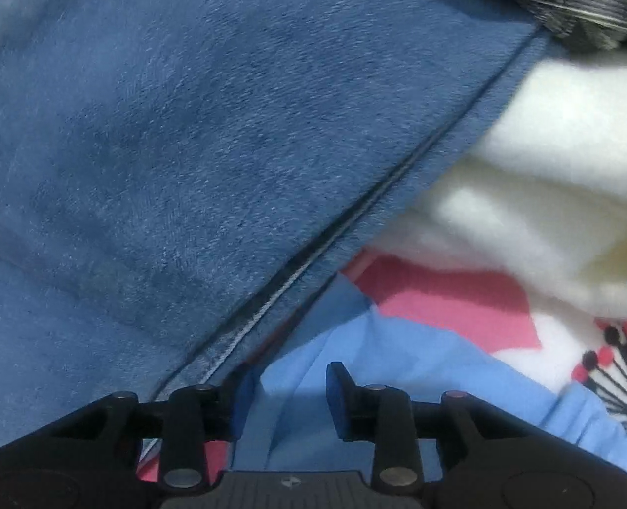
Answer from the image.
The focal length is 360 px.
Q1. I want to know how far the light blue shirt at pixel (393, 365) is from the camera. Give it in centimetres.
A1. 15.2cm

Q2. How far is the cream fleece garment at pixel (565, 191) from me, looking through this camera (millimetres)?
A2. 100mm

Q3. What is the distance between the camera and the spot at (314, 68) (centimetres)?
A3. 8.6cm

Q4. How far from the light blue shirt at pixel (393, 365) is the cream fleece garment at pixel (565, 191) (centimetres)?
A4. 10.1cm

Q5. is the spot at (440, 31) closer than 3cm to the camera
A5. no

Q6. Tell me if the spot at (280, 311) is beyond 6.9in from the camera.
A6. no

